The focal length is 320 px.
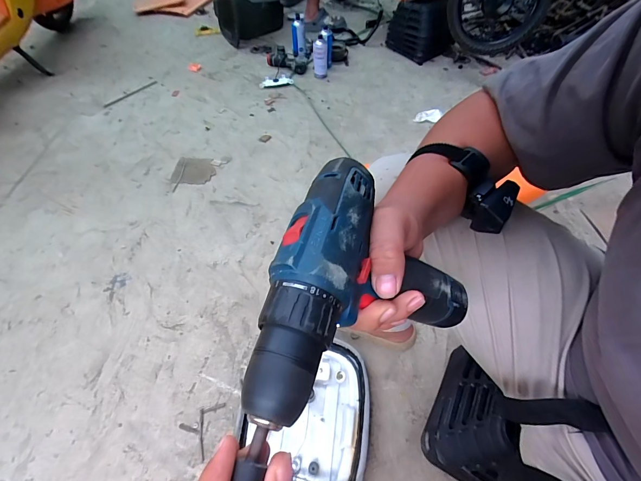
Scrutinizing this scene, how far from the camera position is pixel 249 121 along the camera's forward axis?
4.091 ft

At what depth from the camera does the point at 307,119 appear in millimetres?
1263

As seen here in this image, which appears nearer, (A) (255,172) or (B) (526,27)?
(A) (255,172)

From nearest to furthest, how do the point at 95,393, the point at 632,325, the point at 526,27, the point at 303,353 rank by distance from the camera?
the point at 303,353
the point at 632,325
the point at 95,393
the point at 526,27

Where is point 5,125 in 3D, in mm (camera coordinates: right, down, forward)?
(-1170, -426, 1180)

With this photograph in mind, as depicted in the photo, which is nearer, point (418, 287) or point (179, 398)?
point (418, 287)

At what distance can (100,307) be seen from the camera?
850 millimetres

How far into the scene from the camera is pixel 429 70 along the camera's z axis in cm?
146.7

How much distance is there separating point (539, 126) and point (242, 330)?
750 millimetres

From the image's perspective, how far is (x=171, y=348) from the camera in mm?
794

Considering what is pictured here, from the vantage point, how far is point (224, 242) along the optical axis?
0.983 m

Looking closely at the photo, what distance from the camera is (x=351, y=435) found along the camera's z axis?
2.164 feet

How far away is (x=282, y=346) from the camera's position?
6.68 inches

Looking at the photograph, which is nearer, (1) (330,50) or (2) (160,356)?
(2) (160,356)

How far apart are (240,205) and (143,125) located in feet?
1.796

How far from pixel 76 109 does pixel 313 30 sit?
3.520 ft

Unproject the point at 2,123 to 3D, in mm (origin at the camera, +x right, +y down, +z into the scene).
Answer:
(-1184, -436, 1185)

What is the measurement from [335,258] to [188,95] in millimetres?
1346

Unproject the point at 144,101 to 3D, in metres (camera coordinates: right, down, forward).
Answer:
(-0.708, -0.557, 1.279)

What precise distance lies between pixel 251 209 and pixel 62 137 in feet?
2.523

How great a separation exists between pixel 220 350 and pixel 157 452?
0.764ft

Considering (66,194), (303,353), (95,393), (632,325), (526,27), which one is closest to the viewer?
(303,353)

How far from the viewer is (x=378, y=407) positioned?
71.6 cm
